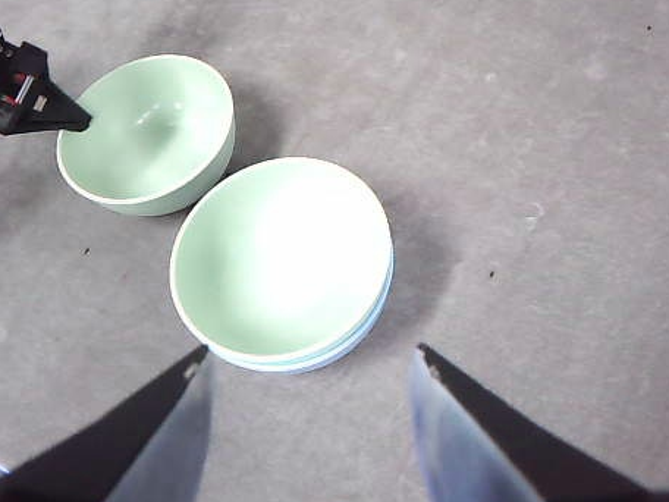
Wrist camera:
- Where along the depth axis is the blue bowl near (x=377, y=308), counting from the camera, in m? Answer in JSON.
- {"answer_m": 0.384}
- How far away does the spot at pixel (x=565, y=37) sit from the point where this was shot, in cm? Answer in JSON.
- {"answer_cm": 51.4}
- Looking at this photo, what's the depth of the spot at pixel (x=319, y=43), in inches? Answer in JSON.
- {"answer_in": 22.1}
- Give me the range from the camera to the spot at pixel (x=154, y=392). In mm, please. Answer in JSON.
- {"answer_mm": 105}
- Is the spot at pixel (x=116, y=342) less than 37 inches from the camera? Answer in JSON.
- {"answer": true}
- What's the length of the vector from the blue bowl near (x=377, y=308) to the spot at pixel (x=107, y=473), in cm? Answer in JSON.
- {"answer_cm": 30.7}
